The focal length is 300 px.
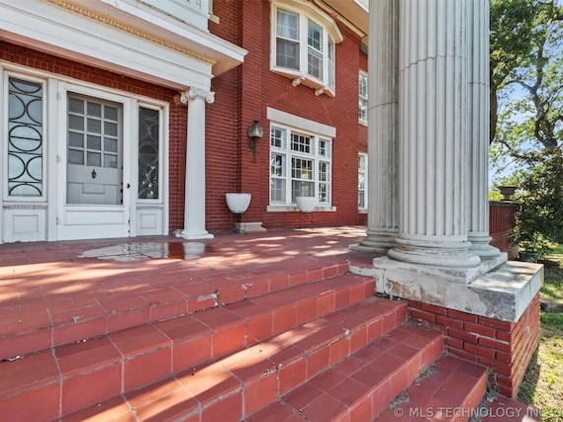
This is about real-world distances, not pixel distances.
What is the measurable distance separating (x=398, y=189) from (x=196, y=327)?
2.65 metres

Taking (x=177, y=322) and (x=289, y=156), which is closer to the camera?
(x=177, y=322)

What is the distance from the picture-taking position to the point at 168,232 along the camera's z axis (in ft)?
18.0

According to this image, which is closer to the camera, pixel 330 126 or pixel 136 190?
pixel 136 190

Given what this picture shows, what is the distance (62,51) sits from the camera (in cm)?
383

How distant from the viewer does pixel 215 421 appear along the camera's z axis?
1276 millimetres

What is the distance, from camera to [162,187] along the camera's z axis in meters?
5.43

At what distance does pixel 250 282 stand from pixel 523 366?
2388mm

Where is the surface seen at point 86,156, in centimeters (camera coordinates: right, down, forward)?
(-311, -87, 460)

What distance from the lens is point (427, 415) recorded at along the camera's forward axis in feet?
5.68

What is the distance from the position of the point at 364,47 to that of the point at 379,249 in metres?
9.18

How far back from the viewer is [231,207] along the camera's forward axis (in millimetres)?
6129

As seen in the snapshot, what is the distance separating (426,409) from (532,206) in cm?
897

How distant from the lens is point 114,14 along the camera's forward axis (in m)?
3.99

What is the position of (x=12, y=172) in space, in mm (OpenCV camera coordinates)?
(-3777, -540, 3995)

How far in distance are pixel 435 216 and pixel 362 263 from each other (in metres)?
0.82

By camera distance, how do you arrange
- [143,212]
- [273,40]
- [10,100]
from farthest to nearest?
[273,40], [143,212], [10,100]

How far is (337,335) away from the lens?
194cm

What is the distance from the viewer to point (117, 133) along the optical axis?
4936mm

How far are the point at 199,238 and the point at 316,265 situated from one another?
2.86 meters

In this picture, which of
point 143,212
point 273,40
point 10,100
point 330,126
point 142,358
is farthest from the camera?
point 330,126

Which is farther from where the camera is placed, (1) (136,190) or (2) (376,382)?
(1) (136,190)

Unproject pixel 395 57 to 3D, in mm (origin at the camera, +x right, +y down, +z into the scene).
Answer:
(1259, -1707, 3374)
